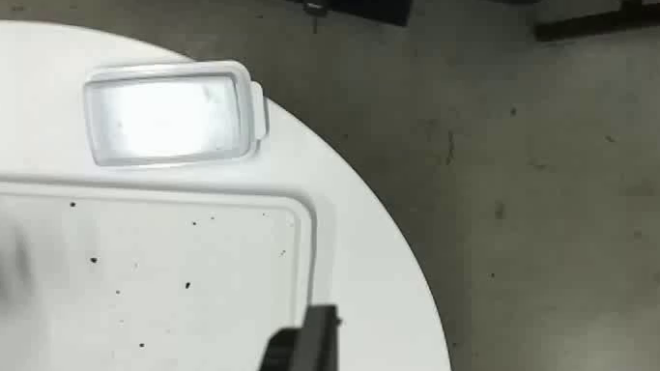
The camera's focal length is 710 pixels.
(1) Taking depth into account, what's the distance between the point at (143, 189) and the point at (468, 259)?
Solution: Approximately 0.97 meters
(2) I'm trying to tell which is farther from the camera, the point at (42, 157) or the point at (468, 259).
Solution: The point at (468, 259)
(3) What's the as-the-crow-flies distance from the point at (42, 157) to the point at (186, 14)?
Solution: Approximately 0.79 meters
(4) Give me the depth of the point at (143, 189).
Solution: Approximately 0.75 meters
